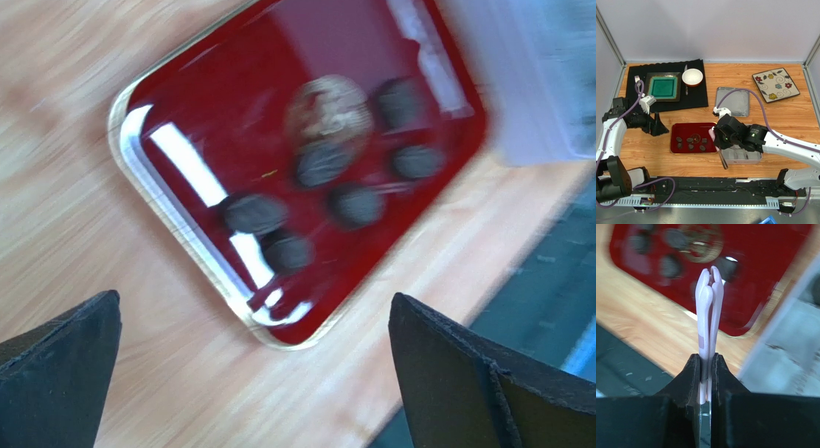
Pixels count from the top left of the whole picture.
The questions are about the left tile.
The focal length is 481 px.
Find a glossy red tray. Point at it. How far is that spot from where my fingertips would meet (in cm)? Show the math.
Where the fingertips would meet: at (254, 309), depth ≈ 14.9 cm
Glossy red tray: at (244, 99), depth ≈ 26.8 cm
Ahead = object depth - fingertip depth = 26.8 - 14.9 = 11.9 cm
Right of the fingertips ≈ -0.6 cm
Down from the fingertips ≈ -10.2 cm
Distance = √(ahead² + right² + down²) = √(11.9² + (-0.6)² + (-10.2)²) = 15.7 cm
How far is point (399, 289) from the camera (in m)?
0.33
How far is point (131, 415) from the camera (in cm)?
24.6
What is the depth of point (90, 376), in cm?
12.2
